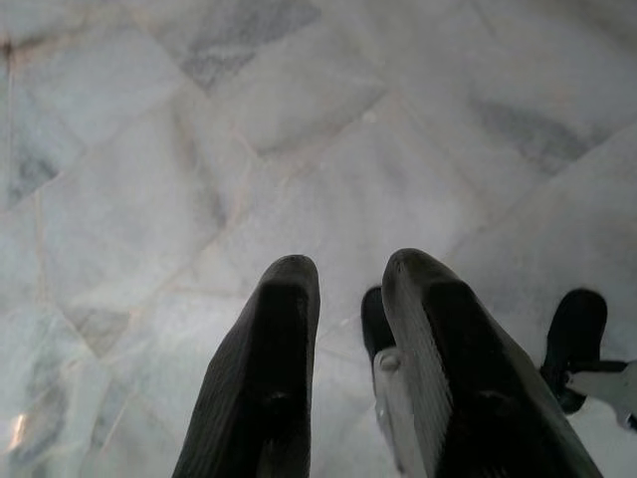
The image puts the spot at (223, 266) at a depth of 70 cm.
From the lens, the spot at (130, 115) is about 74 cm away.
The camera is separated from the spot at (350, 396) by 67 cm.
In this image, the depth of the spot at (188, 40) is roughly 73 cm.
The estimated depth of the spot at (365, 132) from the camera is 68 cm.
